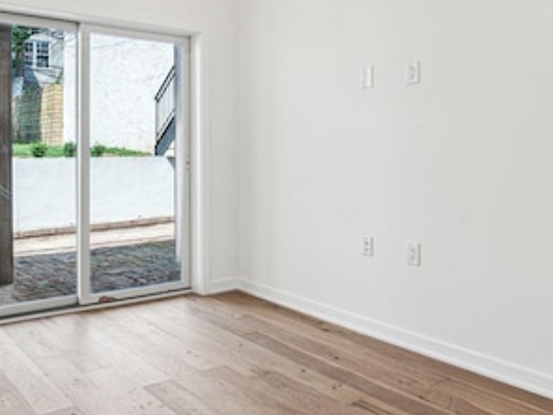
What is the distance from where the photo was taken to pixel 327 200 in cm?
369

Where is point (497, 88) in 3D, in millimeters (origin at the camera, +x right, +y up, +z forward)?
(1030, 574, 2810)

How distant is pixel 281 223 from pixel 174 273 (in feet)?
3.00

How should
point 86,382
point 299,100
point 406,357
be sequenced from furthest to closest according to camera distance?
point 299,100, point 406,357, point 86,382

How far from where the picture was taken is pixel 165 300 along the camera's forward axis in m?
4.01

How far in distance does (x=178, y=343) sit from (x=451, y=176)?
1.70 m

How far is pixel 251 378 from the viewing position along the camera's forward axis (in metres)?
2.74

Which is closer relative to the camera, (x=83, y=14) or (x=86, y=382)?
(x=86, y=382)

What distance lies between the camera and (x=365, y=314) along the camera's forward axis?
351 cm

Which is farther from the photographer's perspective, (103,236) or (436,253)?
(103,236)

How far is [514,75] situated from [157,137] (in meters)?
2.36

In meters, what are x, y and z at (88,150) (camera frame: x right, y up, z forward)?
(-1.26, 0.38, 3.63)

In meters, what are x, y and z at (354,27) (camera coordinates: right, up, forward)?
(0.45, 1.10, 3.43)

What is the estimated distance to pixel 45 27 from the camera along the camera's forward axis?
3373 millimetres

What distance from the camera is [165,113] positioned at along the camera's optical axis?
4.08 metres

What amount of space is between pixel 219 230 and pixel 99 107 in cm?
129

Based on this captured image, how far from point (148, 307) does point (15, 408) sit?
60.1 inches

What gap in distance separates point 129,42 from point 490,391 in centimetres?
297

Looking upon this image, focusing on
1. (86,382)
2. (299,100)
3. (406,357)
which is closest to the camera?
(86,382)

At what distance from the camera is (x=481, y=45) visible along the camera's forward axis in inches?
112

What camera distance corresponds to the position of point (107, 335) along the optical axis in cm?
321

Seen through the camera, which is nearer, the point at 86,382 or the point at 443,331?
the point at 86,382

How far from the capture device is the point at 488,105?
9.35ft
